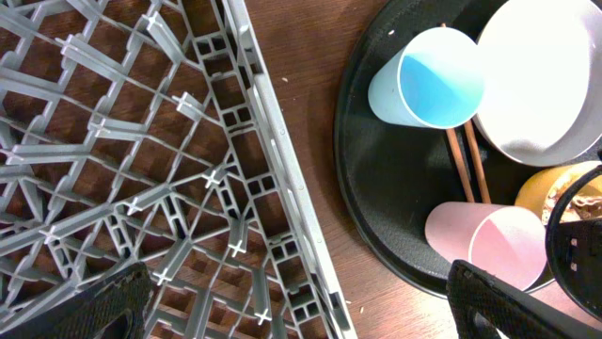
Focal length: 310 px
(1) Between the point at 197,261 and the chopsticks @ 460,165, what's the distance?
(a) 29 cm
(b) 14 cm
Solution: (a) 29 cm
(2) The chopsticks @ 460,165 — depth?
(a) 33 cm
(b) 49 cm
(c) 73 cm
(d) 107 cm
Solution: (a) 33 cm
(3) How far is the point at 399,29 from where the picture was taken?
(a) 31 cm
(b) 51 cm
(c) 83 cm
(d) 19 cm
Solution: (a) 31 cm
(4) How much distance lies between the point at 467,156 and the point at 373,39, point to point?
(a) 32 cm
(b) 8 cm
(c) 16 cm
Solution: (c) 16 cm
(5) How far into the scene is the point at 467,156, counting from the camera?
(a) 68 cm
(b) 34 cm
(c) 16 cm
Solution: (b) 34 cm
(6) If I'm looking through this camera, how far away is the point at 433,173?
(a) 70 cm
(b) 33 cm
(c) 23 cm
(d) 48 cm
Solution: (b) 33 cm
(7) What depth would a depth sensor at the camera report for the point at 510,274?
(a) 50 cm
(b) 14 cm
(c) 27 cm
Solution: (c) 27 cm
